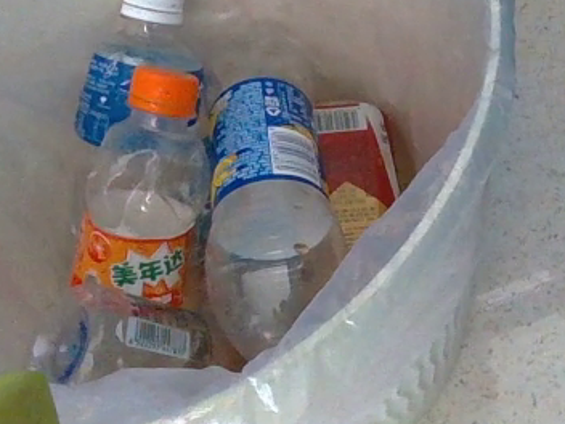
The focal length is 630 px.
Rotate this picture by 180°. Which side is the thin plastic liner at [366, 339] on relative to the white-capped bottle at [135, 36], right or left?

left

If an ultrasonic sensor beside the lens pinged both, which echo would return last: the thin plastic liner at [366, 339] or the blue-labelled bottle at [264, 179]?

the blue-labelled bottle

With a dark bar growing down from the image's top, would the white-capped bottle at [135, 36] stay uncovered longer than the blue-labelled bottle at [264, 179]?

no

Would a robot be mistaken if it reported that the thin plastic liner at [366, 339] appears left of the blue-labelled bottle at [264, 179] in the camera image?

yes

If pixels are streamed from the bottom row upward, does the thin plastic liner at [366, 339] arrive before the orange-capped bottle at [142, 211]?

yes

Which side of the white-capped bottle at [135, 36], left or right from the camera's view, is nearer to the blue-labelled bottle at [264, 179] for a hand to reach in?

right

